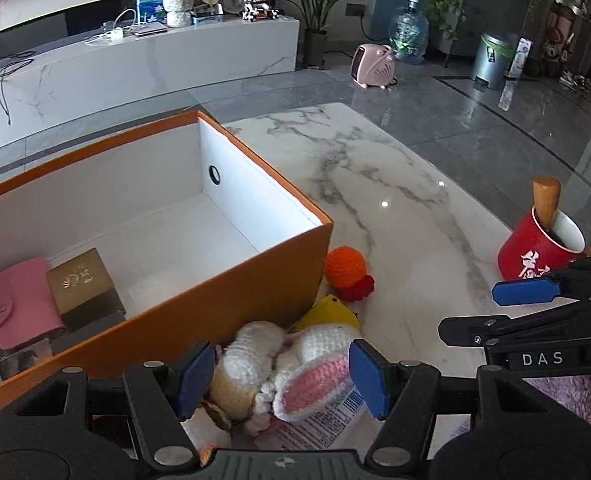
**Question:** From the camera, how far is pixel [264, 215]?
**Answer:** 13.1 inches

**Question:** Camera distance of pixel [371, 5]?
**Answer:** 80.3 inches

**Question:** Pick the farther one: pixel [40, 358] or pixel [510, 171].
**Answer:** pixel [510, 171]

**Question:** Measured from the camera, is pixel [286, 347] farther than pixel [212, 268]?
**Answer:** no

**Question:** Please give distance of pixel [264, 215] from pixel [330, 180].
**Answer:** 6.9 inches

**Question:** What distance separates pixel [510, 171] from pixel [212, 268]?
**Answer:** 58.3 inches

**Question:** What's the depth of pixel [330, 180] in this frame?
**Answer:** 19.0 inches

